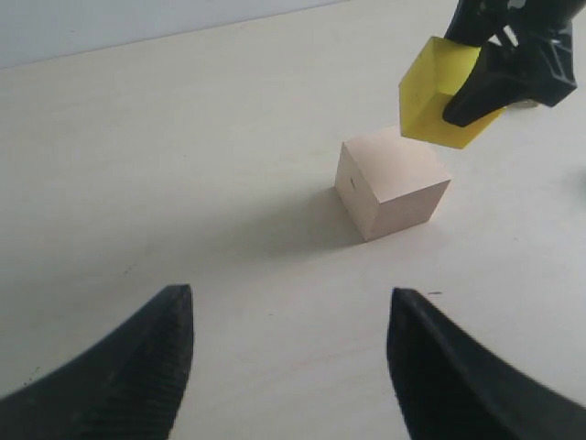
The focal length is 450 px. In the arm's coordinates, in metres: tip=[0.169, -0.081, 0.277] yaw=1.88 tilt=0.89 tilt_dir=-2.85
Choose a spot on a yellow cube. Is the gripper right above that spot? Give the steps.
Yellow cube: at (442, 66)
Spot straight below the gripper: (284, 422)
Offset right in the image ~ 0.110 m
Offset up in the image ~ 0.217 m
Image right, in the arm's axes = (cos(yaw), sin(yaw)) = (cos(1.88), sin(1.88)) = (-0.304, 0.953)
Image up, in the arm's axes = (-sin(yaw), cos(yaw)) = (-0.953, -0.304)
Move = offset right * image right + offset up * image up = 0.110 * (-0.304, 0.953) + 0.217 * (-0.953, -0.304) = (-0.240, 0.039) m
Goal = tip + move = (0.169, -0.081) + (-0.240, 0.039) = (-0.071, -0.042) m
Distance to move = sqrt((-0.240)**2 + 0.039**2) = 0.243 m
Lined up (within 0.02 m)? 0.243 >= 0.02, so no
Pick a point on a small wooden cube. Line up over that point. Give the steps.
Small wooden cube: at (391, 179)
Spot straight below the gripper: (284, 422)
Offset right in the image ~ 0.099 m
Offset up in the image ~ 0.200 m
Image right, in the arm's axes = (cos(yaw), sin(yaw)) = (cos(1.88), sin(1.88)) = (-0.304, 0.953)
Image up, in the arm's axes = (-sin(yaw), cos(yaw)) = (-0.953, -0.304)
Move = offset right * image right + offset up * image up = 0.099 * (-0.304, 0.953) + 0.200 * (-0.953, -0.304) = (-0.221, 0.034) m
Goal = tip + move = (0.169, -0.081) + (-0.221, 0.034) = (-0.052, -0.047) m
Distance to move = sqrt((-0.221)**2 + 0.034**2) = 0.224 m
Lined up before moving (within 0.02 m)? 0.224 >= 0.02, so no
